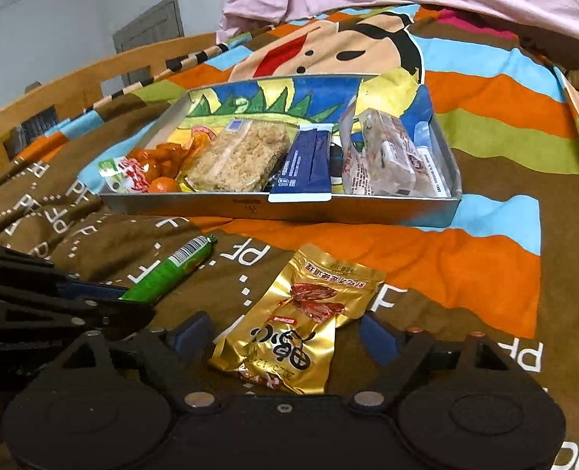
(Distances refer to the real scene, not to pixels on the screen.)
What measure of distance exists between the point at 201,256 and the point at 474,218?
207 millimetres

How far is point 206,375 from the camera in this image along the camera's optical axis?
133mm

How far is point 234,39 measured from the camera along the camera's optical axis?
579mm

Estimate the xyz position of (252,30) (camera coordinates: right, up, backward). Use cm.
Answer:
(-10.2, 58.4, -66.5)

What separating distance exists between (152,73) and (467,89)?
685mm

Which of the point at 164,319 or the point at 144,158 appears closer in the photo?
the point at 164,319

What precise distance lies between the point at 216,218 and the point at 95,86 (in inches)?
21.46

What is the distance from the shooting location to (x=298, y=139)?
27.6cm

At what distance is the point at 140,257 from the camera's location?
208 millimetres

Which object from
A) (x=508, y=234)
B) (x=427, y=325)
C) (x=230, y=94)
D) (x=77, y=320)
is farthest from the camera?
(x=230, y=94)

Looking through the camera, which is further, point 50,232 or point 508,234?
point 50,232

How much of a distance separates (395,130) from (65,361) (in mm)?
278

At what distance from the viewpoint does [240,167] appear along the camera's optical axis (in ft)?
0.831

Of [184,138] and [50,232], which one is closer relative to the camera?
[50,232]

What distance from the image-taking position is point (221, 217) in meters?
0.245

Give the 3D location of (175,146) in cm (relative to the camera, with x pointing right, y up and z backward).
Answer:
(-12.9, 10.2, -30.0)

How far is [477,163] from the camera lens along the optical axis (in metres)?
0.237

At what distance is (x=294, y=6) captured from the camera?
632mm

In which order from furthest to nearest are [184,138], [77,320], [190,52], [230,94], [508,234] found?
[190,52]
[230,94]
[184,138]
[508,234]
[77,320]

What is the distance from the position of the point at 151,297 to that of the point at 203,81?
0.436 metres

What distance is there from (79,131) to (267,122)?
0.299m

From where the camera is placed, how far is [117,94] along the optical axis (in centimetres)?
45.2

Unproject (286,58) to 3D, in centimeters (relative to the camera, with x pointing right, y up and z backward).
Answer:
(-0.5, 29.6, -41.8)
